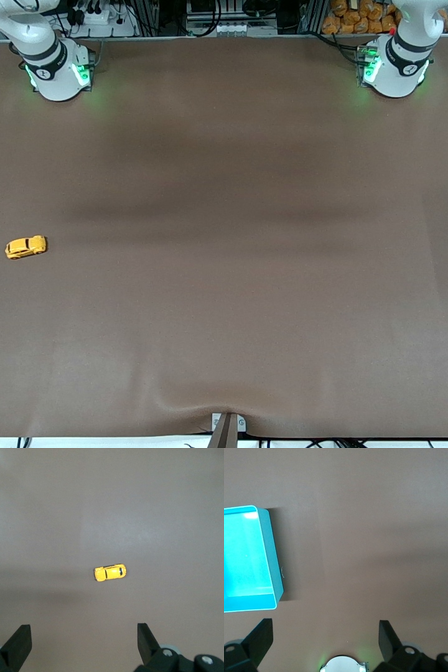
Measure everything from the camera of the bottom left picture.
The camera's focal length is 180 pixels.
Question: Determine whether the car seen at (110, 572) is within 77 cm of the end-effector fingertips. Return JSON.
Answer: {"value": true}

